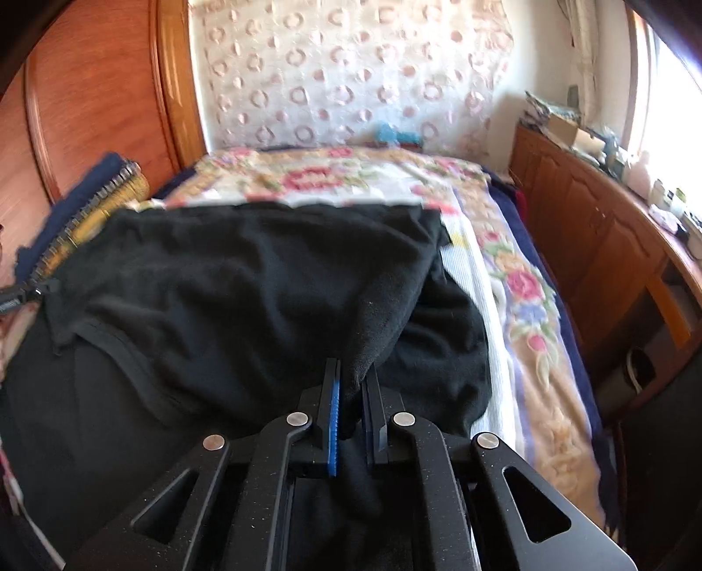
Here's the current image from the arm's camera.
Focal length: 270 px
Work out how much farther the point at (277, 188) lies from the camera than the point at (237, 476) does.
87.9 centimeters
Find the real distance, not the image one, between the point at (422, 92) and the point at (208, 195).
149.9 centimeters
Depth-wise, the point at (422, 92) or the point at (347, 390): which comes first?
the point at (347, 390)
